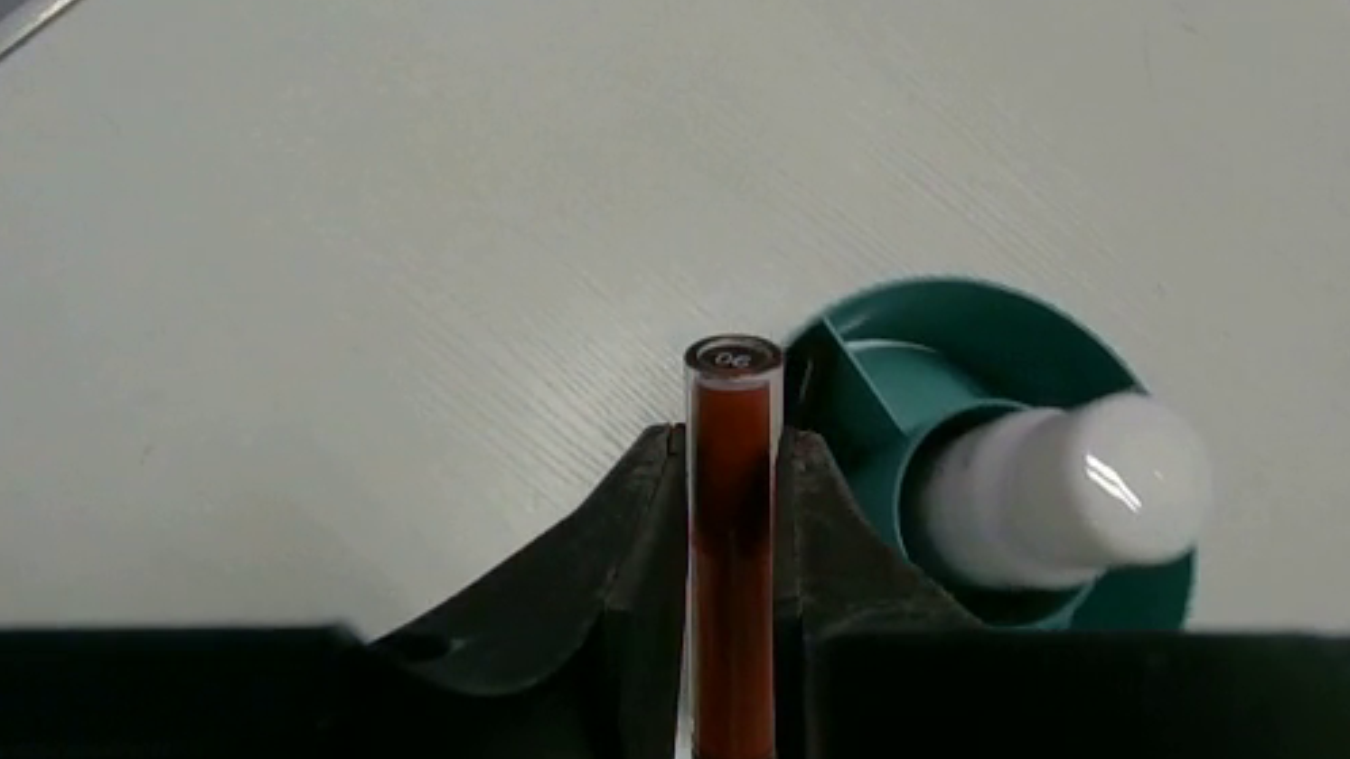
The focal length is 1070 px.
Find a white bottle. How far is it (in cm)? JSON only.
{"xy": [1045, 500], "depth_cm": 23.1}
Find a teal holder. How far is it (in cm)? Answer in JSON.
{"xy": [906, 364], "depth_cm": 39.4}
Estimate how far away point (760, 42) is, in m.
0.438
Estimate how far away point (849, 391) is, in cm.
32.2
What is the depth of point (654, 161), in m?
0.414
